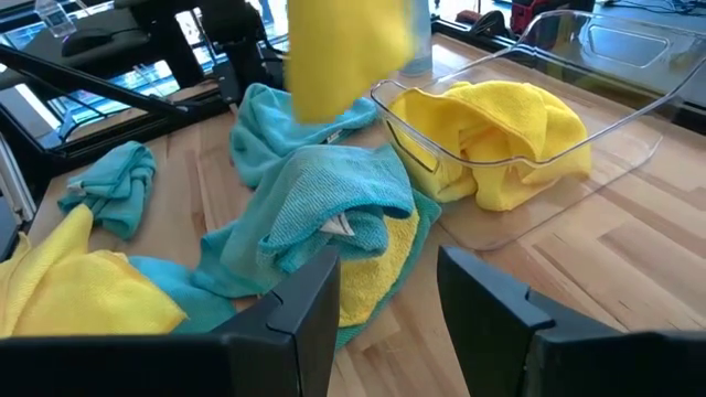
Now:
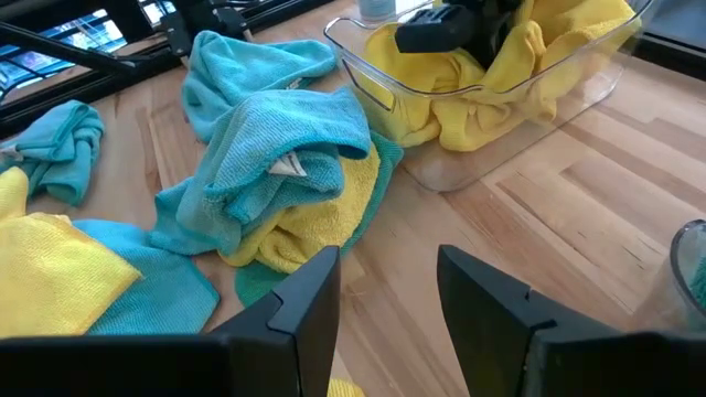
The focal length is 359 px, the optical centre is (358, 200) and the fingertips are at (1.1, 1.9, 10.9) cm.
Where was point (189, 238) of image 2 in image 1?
[232, 282]
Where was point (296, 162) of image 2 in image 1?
[344, 222]
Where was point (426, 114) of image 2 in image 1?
[460, 168]
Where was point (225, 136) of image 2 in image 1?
[274, 187]
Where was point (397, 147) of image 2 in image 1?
[436, 205]
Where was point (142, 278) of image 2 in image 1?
[188, 319]
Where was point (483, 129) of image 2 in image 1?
[520, 189]
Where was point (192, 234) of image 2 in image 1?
[236, 279]
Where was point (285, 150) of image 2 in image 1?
[337, 212]
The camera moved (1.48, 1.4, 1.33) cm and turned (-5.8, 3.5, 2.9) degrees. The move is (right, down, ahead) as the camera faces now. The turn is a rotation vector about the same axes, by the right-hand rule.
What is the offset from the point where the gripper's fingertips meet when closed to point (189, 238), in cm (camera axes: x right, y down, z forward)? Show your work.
Same point in image 1: (232, 282)
Lens distortion: small
With the camera's turn undone = (232, 282) rotated by (5.8, -3.5, -2.9) degrees = (213, 253)
Parallax in x = 213 - 189 = 24 px
Pixels from centre = 213 - 358 = -145 px
Depth = (focal length * move right - pixels from centre * move ahead) / parallax = (359 * 1.48 - (-145) * 1.33) / 24 = (531.32 - (-192.85)) / 24 = 724.17 / 24 = 30.2 cm
Right of the camera ≈ -14.4 cm
Down from the camera ≈ 3.3 cm
Offset = (right, down, depth) - fingertips = (-14.4, 3.3, 30.2) - (1.1, 1.9, 10.9) = (-15.5, 1.4, 19.3) cm
Between the fingers? no
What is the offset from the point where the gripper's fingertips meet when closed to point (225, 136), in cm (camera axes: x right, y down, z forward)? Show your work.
Same point in image 1: (274, 187)
Lens distortion: small
With the camera's turn undone = (274, 187) rotated by (5.8, -3.5, -2.9) degrees = (248, 155)
Parallax in x = 248 - 225 = 23 px
Pixels from centre = 248 - 358 = -110 px
Depth = (focal length * move right - pixels from centre * move ahead) / parallax = (359 * 1.48 - (-110) * 1.33) / 23 = (531.32 - (-146.3)) / 23 = 677.62 / 23 = 29.5 cm
Right of the camera = (x - centre x) * depth / focal length = (225 - 358) * 29.5 / 359 = -10.9 cm
Down from the camera = (y - centre y) * depth / focal length = (136 - 200) * 29.5 / 359 = -5.3 cm
Offset = (right, down, depth) - fingertips = (-10.9, -5.3, 29.5) - (1.1, 1.9, 10.9) = (-12.0, -7.2, 18.6) cm
Between the fingers? no
